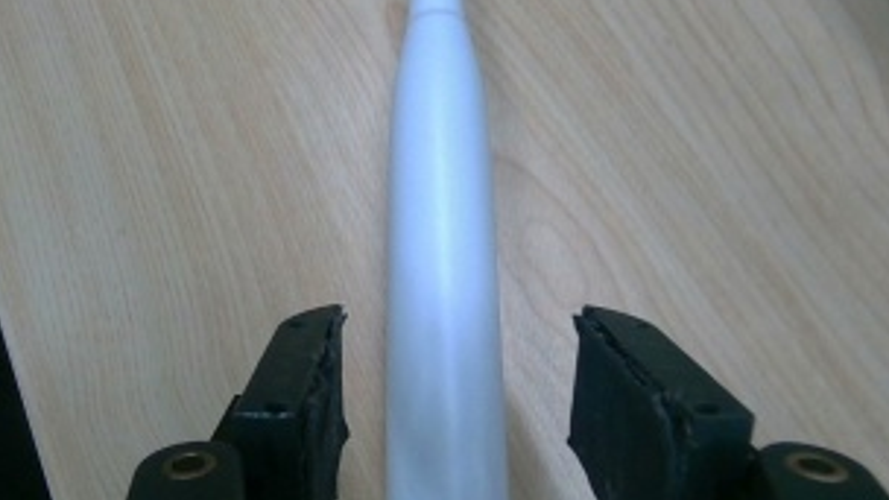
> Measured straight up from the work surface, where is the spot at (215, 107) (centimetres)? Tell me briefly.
Relative to the work surface, the height of the spot at (215, 107) is 0.0 centimeters.
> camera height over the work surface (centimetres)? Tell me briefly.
The camera is 14.9 centimeters above the work surface.
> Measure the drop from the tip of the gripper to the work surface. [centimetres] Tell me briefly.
The tool tip's height over the work surface is 3.8 centimeters.
